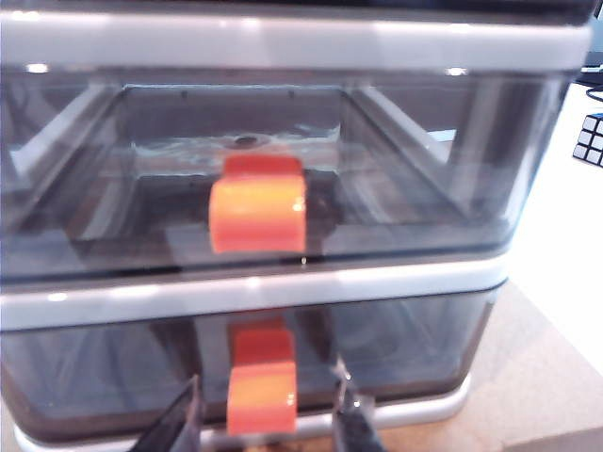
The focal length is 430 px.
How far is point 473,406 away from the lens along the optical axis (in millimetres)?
138

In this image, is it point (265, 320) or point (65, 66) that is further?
point (265, 320)

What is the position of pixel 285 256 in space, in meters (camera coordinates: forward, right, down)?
(0.104, -0.006, 0.007)

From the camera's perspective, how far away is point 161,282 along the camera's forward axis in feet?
0.328

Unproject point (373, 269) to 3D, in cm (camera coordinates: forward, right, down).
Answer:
(10.7, 1.6, 1.1)

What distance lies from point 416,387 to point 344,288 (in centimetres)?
4.7

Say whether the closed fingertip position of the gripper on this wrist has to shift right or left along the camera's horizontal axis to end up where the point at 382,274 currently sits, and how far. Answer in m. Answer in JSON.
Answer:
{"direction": "right", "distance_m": 0.028}

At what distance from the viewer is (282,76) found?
8.4 cm

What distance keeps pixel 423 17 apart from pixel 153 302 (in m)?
0.085

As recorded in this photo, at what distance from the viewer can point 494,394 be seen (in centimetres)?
14.3

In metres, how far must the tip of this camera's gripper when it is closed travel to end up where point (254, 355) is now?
0.017

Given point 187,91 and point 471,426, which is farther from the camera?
point 471,426

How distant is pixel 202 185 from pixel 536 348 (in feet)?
0.456

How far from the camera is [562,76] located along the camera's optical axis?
3.85 inches

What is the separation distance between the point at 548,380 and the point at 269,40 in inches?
5.64

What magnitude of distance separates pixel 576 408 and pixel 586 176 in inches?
21.09

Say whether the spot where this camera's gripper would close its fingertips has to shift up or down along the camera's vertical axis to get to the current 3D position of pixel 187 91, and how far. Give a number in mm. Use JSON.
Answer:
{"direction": "up", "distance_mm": 65}

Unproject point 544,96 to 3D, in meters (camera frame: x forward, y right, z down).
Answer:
(0.098, 0.054, -0.030)

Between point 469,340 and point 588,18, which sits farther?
point 469,340

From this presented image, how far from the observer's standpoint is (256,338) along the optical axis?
0.363 feet

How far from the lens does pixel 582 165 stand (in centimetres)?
61.6

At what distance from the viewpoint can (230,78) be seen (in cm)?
8.3

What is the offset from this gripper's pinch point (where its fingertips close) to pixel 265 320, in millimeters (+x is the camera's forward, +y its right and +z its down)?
(14, -2, -14)

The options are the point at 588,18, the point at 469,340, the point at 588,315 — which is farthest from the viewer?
the point at 588,315

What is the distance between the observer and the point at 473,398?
14.1 centimetres

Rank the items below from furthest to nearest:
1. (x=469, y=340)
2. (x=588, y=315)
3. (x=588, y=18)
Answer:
(x=588, y=315) → (x=469, y=340) → (x=588, y=18)
